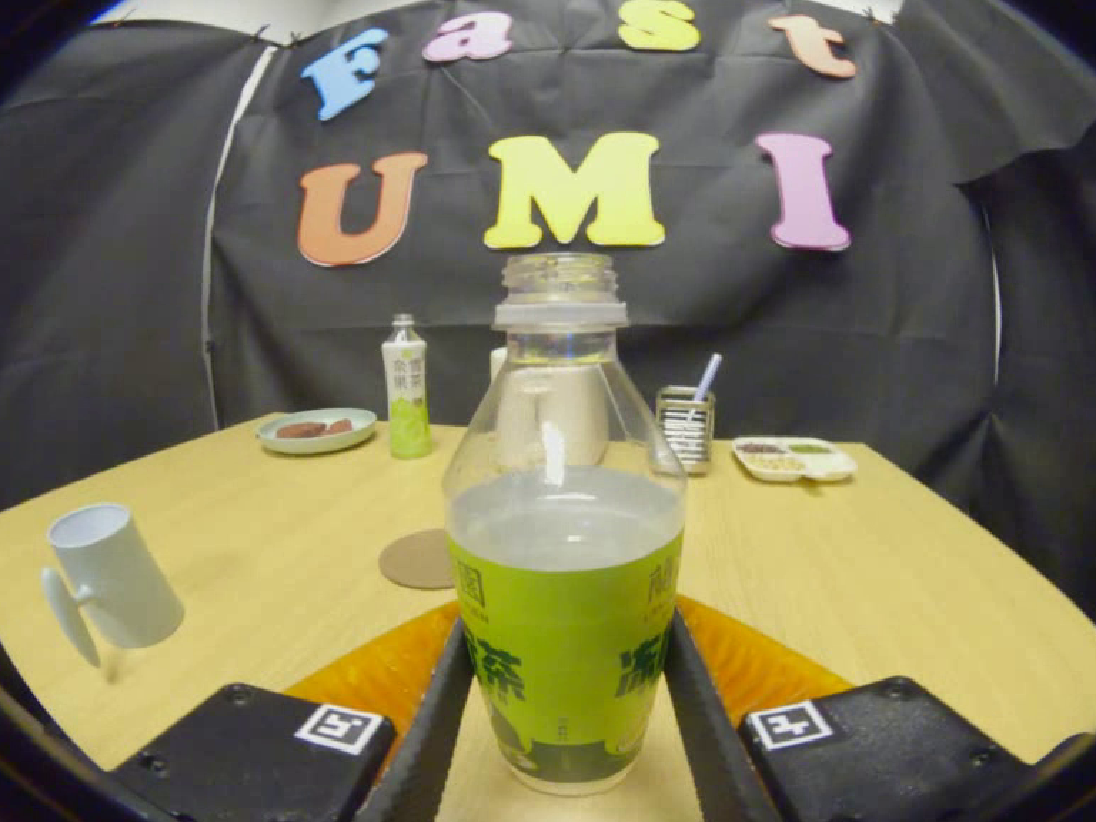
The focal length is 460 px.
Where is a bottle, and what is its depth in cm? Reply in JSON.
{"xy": [567, 474], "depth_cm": 9.8}
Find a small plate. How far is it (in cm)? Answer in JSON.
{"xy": [294, 445], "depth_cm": 58.3}
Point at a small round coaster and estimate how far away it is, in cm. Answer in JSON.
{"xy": [415, 560], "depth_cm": 33.5}
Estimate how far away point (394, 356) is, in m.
0.56
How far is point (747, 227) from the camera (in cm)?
69.8
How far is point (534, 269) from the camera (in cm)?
10.5
